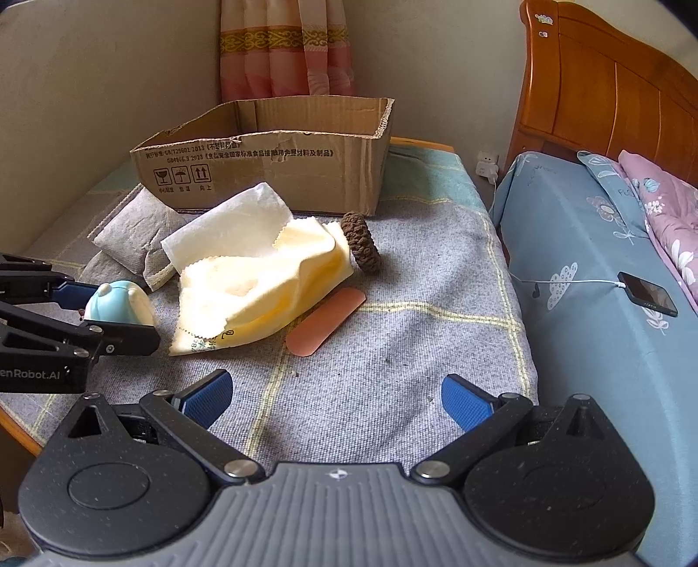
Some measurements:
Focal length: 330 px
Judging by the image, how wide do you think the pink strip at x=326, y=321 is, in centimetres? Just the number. 2.0
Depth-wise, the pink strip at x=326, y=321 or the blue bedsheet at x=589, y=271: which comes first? pink strip
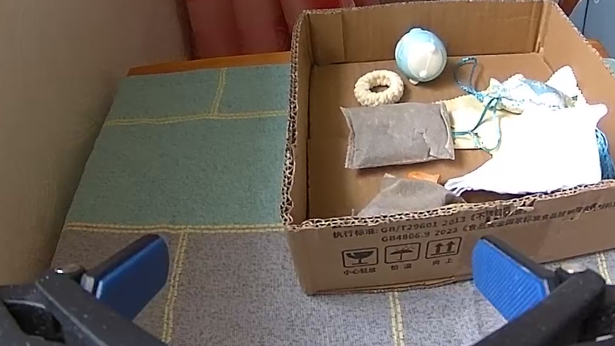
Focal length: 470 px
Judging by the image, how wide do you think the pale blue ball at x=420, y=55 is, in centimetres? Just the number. 4.8
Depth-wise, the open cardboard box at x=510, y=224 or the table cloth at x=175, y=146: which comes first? open cardboard box
